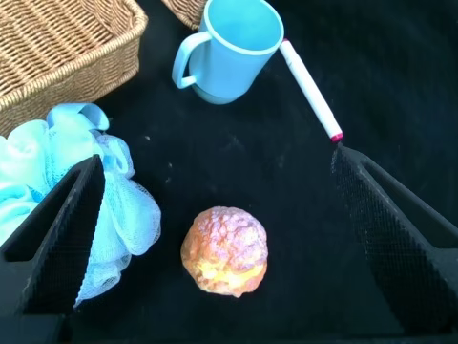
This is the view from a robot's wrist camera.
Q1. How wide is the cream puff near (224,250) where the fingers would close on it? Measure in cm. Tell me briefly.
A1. Best guess: 7.3 centimeters.

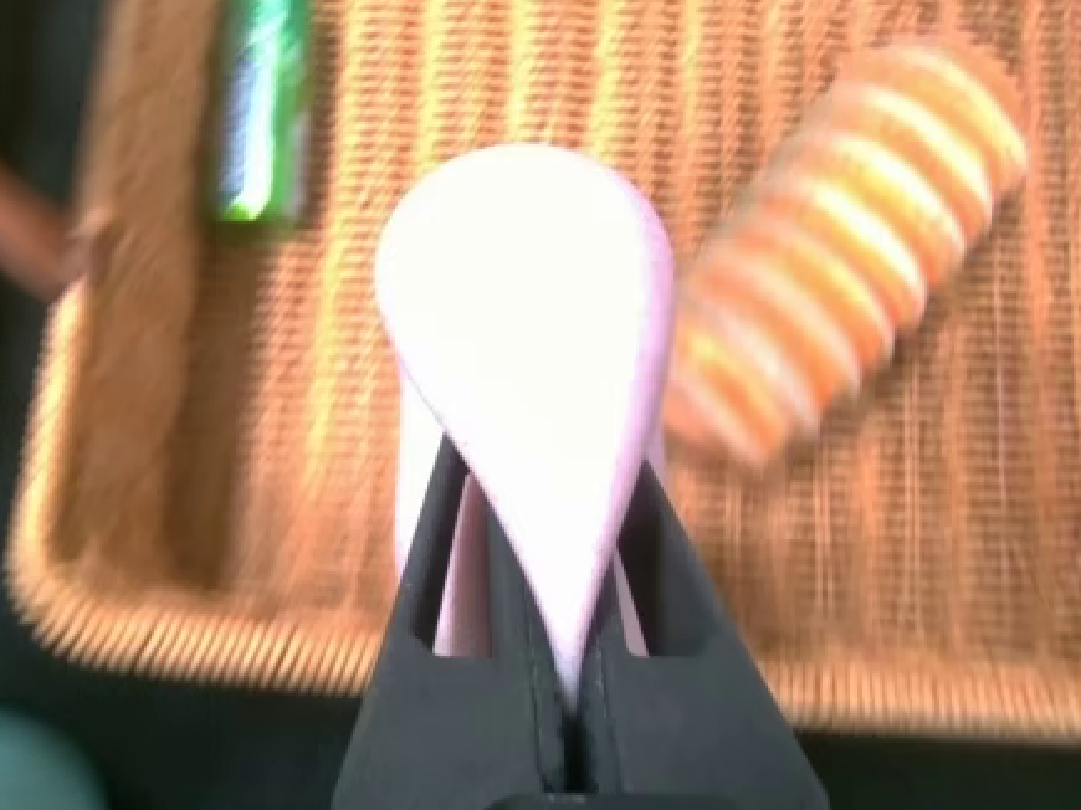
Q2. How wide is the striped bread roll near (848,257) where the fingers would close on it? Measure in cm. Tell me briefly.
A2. Best guess: 6.4 centimeters.

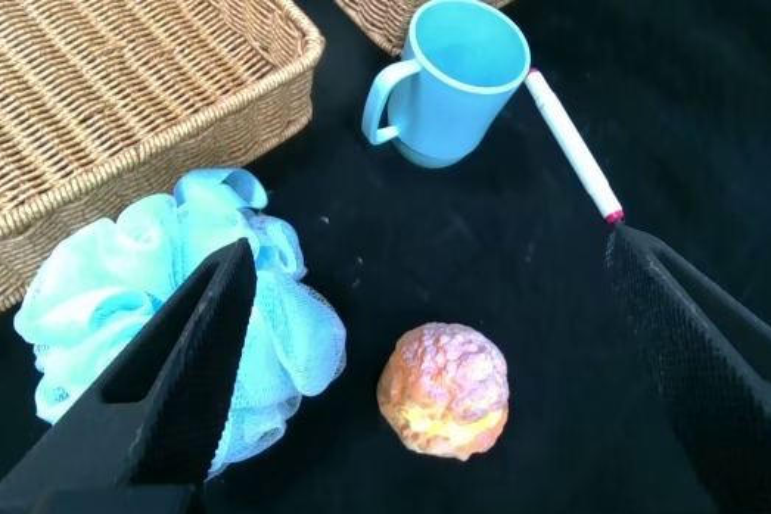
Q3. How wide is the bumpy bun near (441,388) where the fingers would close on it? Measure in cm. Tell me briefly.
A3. Best guess: 7.4 centimeters.

